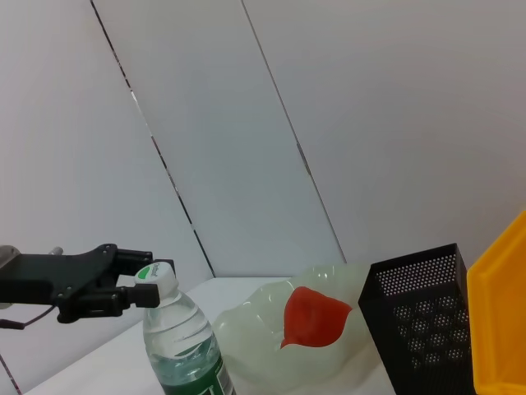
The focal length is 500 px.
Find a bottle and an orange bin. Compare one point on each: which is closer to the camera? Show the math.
Bottle: pixel (183, 353), depth ~ 42.4 cm
Orange bin: pixel (497, 276), depth ~ 30.8 cm
Depths: 30.8 < 42.4
Answer: orange bin
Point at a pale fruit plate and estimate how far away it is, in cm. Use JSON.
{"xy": [249, 329], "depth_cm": 60.4}
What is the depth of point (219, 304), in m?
0.845
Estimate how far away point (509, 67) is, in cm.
44.1
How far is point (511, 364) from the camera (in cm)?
30.2
